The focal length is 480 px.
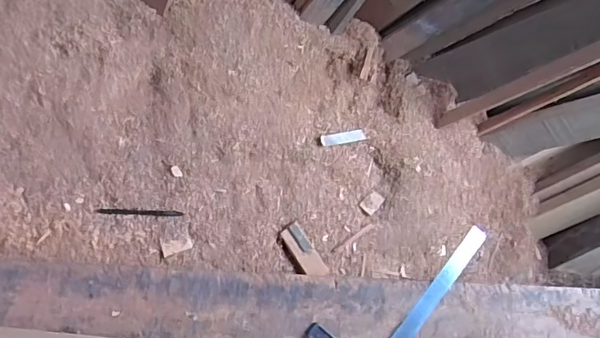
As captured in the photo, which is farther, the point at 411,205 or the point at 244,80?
the point at 411,205

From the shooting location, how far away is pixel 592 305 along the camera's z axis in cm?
77.5

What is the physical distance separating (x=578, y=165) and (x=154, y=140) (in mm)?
939

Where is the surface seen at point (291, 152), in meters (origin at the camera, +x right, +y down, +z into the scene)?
(-0.016, -0.032, 0.903)

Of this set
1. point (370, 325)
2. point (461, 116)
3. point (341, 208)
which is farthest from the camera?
point (461, 116)

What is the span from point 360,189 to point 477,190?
1.195 ft

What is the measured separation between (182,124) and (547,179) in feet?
2.858

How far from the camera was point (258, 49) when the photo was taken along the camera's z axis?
0.902 m

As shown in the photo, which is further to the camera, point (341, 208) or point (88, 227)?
point (341, 208)

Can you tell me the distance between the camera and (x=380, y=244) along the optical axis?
1.001 m

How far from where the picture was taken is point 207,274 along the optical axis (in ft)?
2.277

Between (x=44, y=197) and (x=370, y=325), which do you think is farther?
(x=44, y=197)

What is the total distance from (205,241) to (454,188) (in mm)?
593

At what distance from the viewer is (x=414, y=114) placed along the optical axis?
3.369 feet

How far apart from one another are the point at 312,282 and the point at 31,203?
1.564 feet

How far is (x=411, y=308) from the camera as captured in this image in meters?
0.732

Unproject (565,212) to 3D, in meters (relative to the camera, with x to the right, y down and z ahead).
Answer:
(0.666, 0.109, 1.200)

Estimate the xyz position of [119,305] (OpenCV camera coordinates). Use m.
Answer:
(-0.248, 0.187, 0.667)

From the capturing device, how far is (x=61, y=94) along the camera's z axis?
81.3 cm

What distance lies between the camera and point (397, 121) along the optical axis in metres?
1.017

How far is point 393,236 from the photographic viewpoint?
3.331 feet

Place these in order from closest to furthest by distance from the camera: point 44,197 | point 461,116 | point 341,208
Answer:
point 44,197, point 341,208, point 461,116

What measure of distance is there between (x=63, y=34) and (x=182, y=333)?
20.63 inches
